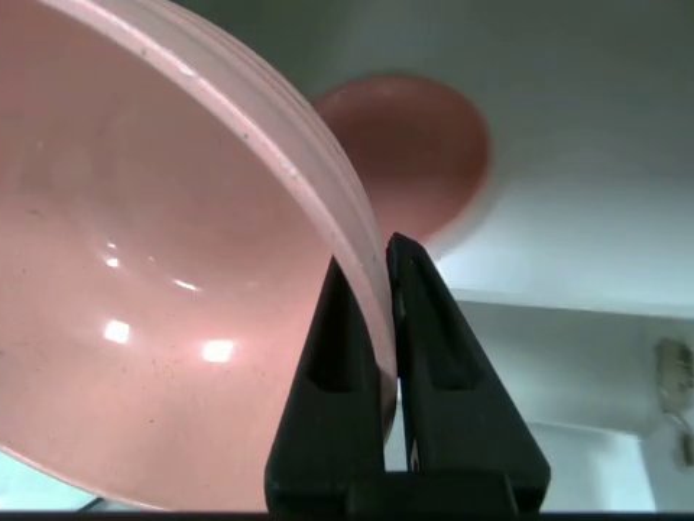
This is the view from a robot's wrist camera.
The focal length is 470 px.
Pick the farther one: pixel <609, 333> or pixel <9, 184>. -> pixel <609, 333>
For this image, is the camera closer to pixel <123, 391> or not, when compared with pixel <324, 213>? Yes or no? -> No
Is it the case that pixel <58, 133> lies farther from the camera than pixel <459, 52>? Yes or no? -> No
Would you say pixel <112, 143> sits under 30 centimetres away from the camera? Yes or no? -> Yes
